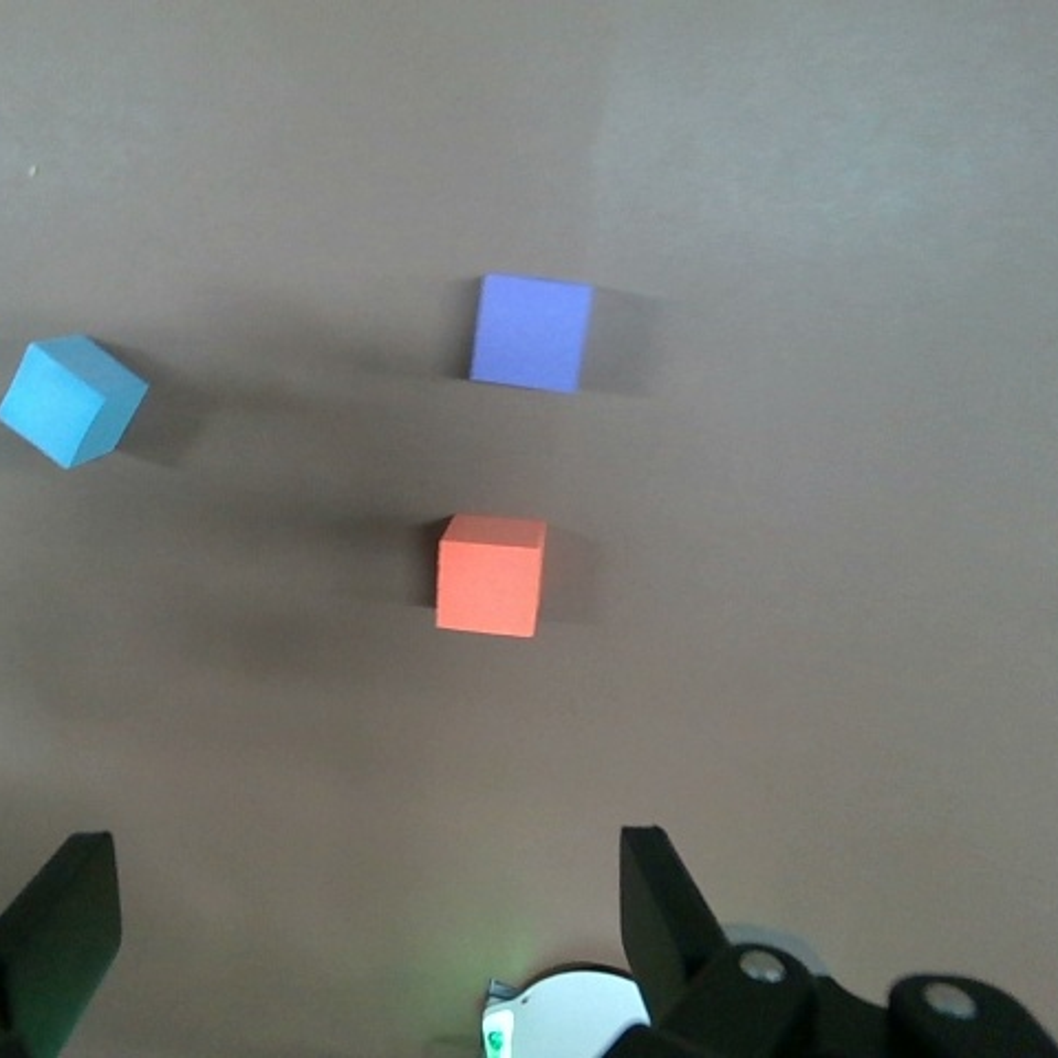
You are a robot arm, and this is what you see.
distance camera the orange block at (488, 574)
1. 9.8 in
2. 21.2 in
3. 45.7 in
2
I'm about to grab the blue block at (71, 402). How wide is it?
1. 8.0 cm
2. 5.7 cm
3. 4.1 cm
1
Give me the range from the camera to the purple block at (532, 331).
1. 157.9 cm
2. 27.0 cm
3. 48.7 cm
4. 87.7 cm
3
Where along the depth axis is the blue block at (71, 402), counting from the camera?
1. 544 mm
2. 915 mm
1
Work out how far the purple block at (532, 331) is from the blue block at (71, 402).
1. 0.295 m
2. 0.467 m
1
